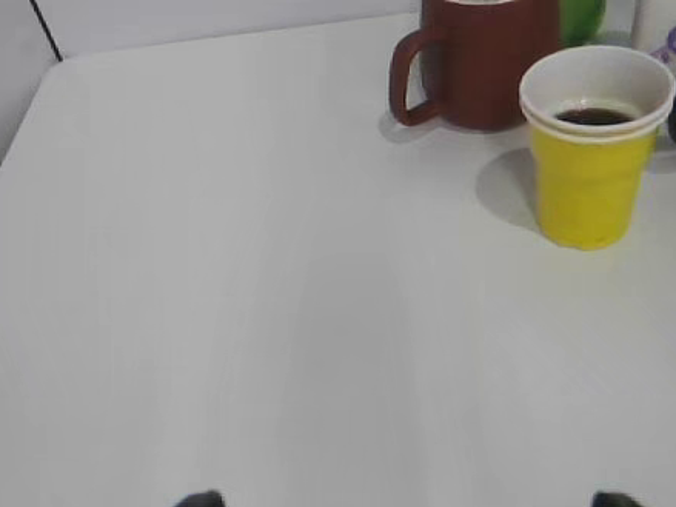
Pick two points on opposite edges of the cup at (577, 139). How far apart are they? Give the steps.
True span ≈ 6.2 cm
Opposite edges: (528, 122), (646, 164)
Apparent span = √((646 − 528)² + (164 − 122)²) = 125 px
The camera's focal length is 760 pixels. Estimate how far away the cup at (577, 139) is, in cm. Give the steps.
Distance = focal length × true span ÷ apparent span = 760 × 6.2 ÷ 125 = 37.7 cm
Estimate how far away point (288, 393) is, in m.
0.36
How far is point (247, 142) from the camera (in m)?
0.51
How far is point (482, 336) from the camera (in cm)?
37.4
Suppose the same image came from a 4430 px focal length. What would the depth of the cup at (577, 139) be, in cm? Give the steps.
Distance = focal length × true span ÷ apparent span = 4430 × 6.2 ÷ 125 = 219.7 cm
